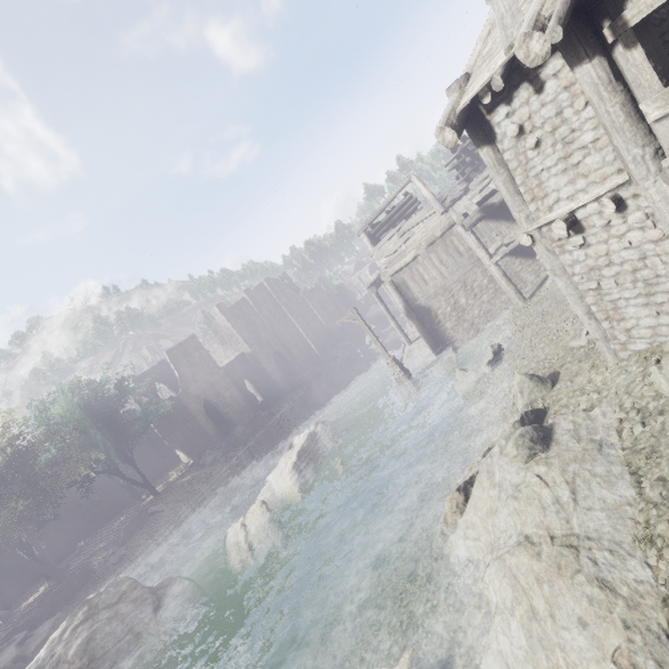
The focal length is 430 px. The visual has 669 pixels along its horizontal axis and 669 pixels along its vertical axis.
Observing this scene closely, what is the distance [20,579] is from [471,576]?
4275 centimetres

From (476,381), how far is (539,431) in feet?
28.5

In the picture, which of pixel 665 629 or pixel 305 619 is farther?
pixel 305 619

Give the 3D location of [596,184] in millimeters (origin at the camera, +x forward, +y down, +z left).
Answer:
(7650, -2676, -4647)

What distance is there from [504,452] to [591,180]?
5.67 m

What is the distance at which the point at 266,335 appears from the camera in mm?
50492

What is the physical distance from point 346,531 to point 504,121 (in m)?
13.1

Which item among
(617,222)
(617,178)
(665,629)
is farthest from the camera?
(617,222)

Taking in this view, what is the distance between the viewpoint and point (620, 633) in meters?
5.01

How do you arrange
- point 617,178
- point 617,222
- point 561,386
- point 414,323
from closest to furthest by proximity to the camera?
point 617,178 < point 617,222 < point 561,386 < point 414,323

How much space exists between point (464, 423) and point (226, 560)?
1217 centimetres

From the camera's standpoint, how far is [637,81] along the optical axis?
20.9ft

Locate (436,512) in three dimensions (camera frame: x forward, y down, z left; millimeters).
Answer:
(11523, 4774, -2721)

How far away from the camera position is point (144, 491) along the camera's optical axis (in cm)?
4291

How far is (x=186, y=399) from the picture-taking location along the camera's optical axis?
38.9 meters

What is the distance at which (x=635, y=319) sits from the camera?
8633mm

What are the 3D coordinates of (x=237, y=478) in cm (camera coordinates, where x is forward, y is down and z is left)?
(3108, 1049, 716)

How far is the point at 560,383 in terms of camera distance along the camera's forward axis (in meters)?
11.3

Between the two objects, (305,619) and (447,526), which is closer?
(447,526)

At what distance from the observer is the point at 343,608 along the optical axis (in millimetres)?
11189

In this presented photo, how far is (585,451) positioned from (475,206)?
47.8ft

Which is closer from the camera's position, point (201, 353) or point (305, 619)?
point (305, 619)

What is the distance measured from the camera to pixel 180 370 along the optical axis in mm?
39818
